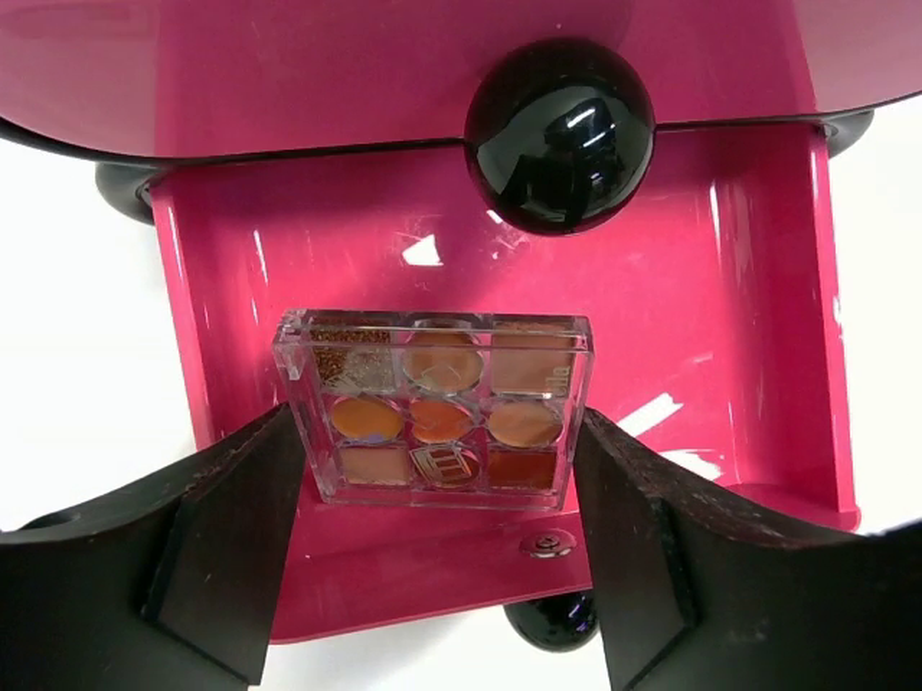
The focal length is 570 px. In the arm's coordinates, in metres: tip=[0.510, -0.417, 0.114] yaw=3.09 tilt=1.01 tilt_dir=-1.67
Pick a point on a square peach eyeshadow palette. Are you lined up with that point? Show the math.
Square peach eyeshadow palette: pixel (427, 409)
Where the gripper would land if it went straight down: (440, 416)
Offset right in the image ≈ -0.004 m
Offset up in the image ≈ 0.002 m
Image right, in the arm's axes = (cos(yaw), sin(yaw)) = (cos(3.09), sin(3.09)) = (-0.999, 0.052)
Image up, in the arm's axes = (-sin(yaw), cos(yaw)) = (-0.052, -0.999)
Move = offset right × image right + offset up × image up = -0.004 × (-0.999, 0.052) + 0.002 × (-0.052, -0.999) = (0.004, -0.002) m
Goal = tip + move = (0.510, -0.417) + (0.004, -0.002) = (0.514, -0.419) m
Length of the move = √(0.004² + (-0.002)²) = 0.004 m
Lined up (within 0.02 m)? 0.004 < 0.02, so yes
